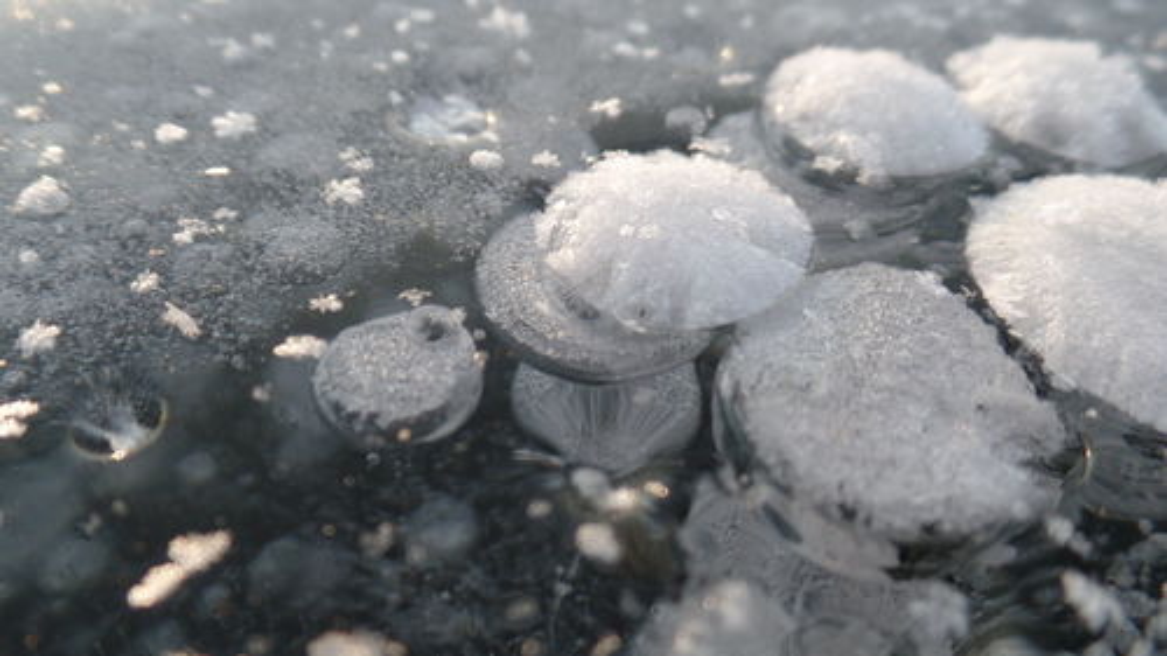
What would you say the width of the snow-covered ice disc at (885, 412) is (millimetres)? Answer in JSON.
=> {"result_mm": 75}
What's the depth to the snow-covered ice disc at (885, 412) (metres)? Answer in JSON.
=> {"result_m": 0.212}
